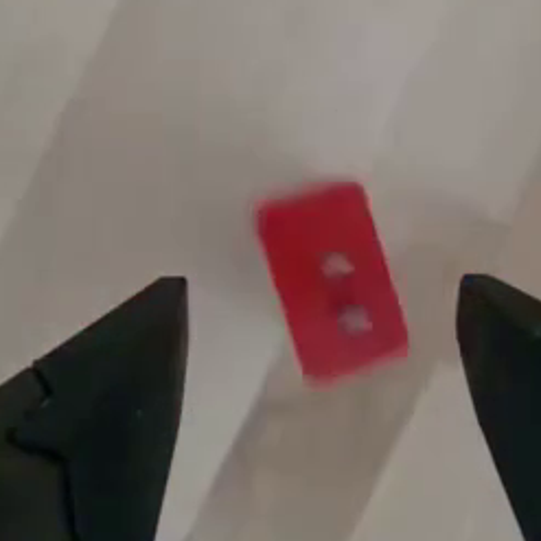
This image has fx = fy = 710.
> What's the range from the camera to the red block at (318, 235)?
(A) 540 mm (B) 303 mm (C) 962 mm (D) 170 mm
(D) 170 mm
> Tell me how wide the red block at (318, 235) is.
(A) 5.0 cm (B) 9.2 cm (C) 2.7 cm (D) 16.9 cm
(C) 2.7 cm
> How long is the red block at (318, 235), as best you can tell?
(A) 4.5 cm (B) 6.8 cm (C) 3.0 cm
(A) 4.5 cm
